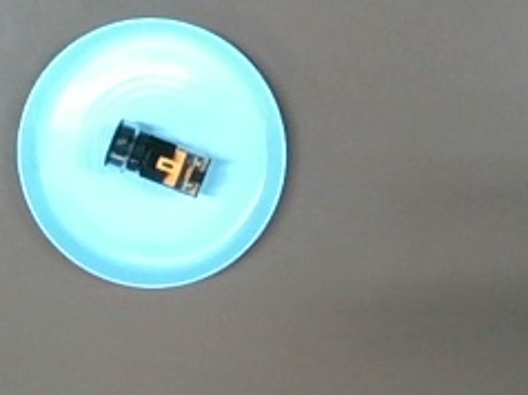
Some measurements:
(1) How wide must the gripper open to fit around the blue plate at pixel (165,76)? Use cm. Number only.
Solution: 18.4
